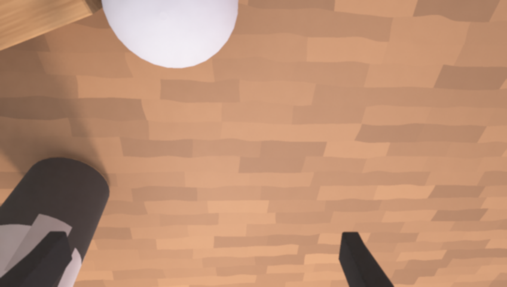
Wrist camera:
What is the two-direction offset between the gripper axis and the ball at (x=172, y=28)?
Left 0.4 inches and up 3.1 inches

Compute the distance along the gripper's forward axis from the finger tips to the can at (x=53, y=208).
2.0 inches

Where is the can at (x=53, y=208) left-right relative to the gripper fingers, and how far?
Left 3.6 inches

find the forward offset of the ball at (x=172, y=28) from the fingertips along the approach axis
1.0 inches

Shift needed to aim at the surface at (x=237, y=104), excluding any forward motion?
Right 0.4 inches and up 1.2 inches

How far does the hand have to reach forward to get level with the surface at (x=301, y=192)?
4.7 inches

